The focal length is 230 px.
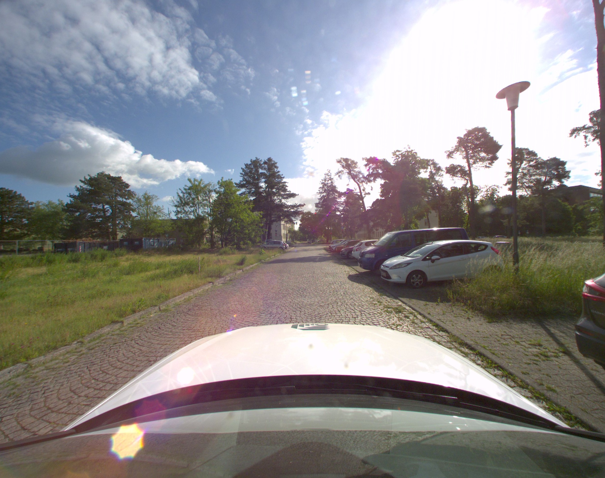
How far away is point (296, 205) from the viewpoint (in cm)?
5418

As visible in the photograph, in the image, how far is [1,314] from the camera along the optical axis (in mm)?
4992

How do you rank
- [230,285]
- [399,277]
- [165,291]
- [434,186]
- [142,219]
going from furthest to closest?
[434,186] > [142,219] > [230,285] > [399,277] > [165,291]

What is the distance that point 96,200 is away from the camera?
53.1m

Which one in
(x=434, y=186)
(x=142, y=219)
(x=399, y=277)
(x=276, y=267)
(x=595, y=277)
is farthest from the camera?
(x=434, y=186)

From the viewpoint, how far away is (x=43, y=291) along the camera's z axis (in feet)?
21.7

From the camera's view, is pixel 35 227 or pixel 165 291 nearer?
pixel 165 291

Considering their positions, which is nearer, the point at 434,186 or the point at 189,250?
the point at 189,250

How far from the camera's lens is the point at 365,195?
5082 centimetres

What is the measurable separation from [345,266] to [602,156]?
1496 cm

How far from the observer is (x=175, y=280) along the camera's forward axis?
816 cm

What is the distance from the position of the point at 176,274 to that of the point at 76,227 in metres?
58.3

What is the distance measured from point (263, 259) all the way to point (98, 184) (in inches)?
2298

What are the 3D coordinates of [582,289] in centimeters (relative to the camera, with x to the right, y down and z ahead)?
(283, 52, 232)

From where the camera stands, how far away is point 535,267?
5.72 meters

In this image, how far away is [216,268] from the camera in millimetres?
9829

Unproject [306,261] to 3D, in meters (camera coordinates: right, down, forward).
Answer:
(0.00, 1.64, 15.89)

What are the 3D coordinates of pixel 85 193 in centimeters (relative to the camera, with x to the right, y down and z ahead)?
(-5005, -978, 5127)

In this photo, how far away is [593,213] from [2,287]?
116 metres

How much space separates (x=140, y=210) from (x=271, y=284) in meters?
60.4

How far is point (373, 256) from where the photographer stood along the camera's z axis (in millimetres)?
9802

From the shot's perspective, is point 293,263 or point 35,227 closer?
point 293,263

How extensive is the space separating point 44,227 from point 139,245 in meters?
55.4
